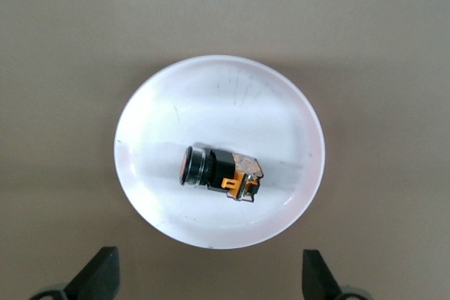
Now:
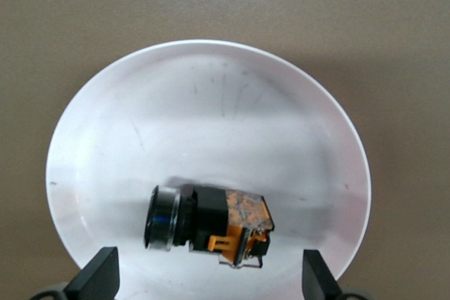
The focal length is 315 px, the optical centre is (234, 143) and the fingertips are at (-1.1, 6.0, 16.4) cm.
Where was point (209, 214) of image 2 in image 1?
[224, 165]
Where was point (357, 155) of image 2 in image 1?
[317, 136]
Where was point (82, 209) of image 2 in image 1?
[132, 160]
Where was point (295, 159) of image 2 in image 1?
[278, 136]
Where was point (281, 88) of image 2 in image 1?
[273, 89]
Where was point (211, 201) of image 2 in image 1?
[224, 158]
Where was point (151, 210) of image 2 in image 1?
[188, 161]
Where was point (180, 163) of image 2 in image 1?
[203, 134]
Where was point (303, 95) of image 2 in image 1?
[286, 95]
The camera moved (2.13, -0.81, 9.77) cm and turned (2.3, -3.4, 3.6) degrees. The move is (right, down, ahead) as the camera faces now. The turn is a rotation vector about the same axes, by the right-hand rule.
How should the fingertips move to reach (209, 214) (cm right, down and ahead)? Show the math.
In image 1: (224, 165)
Lens distortion: small
With the camera's turn undone = (224, 165) rotated by (-2.3, 3.4, -3.6) degrees = (244, 178)
Shift in y = 178 - 214 = -36 px
Pixels from centre = 178 - 143 = 35 px
Depth = (focal length · move down - pixels from centre · move ahead) / shift = (315 · (-0.81) - 35 · 9.77) / (-36) = (-255.15 - 341.95) / (-36) = -597.1 / (-36) = 16.6 cm
Right of the camera = (x - centre x) · depth / focal length = (209 - 234) · 16.6 / 315 = -1.3 cm
Down from the camera = (y - centre y) · depth / focal length = (214 - 143) · 16.6 / 315 = 3.7 cm
From the fingertips = (right, down, depth) - fingertips = (-1.3, 3.7, 16.6) - (-1.1, 6.0, 16.4) = (-0.2, -2.3, 0.2) cm
Would the fingertips close on that exact spot? no
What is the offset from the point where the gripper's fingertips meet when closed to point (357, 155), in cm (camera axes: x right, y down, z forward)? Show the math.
In image 1: (317, 136)
Lens distortion: small
With the camera's turn undone = (317, 136) rotated by (-2.3, 3.4, -3.6) degrees = (337, 143)
Shift in x = 337 - 357 = -20 px
Pixels from centre = 337 - 234 = 103 px
Depth = (focal length · move right - pixels from centre · move ahead) / shift = (315 · 2.13 - 103 · 9.77) / (-20) = (670.95 - 1006.31) / (-20) = -335.36 / (-20) = 16.8 cm
Right of the camera = (x - centre x) · depth / focal length = (357 - 234) · 16.8 / 315 = 6.6 cm
Down from the camera = (y - centre y) · depth / focal length = (155 - 143) · 16.8 / 315 = 0.6 cm
From the fingertips = (right, down, depth) - fingertips = (6.6, 0.6, 16.8) - (-1.1, 6.0, 16.4) = (7.7, -5.4, 0.4) cm
Would the fingertips close on that exact spot? no
